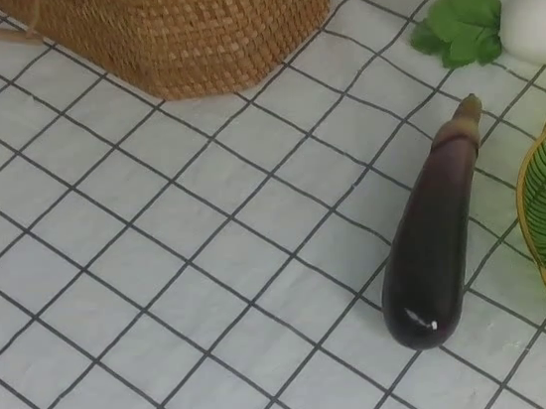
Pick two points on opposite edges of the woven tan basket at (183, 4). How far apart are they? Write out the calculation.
Actual size: about 22.9 cm
Edge pixels: (5, 12), (326, 12)
Size in the image = 326 - 5 = 321 px
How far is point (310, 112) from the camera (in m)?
0.592
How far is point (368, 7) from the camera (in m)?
0.640
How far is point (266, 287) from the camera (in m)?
0.526
